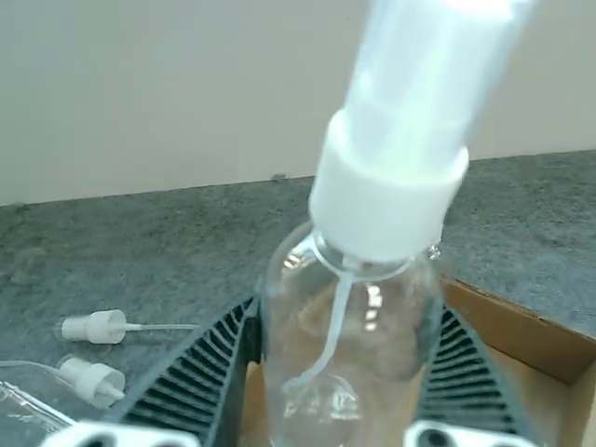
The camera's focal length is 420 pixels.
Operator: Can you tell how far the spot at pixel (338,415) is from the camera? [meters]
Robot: 0.119 meters or so.
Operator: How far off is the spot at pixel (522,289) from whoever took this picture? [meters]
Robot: 0.305 meters.
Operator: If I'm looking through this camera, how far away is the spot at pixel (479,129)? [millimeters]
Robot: Around 414 millimeters.
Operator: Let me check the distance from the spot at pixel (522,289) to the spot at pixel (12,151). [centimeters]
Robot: ~46.0 centimeters
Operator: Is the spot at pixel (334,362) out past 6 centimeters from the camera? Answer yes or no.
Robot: Yes
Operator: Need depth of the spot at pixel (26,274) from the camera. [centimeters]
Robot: The spot at pixel (26,274) sits about 35.4 centimeters away.
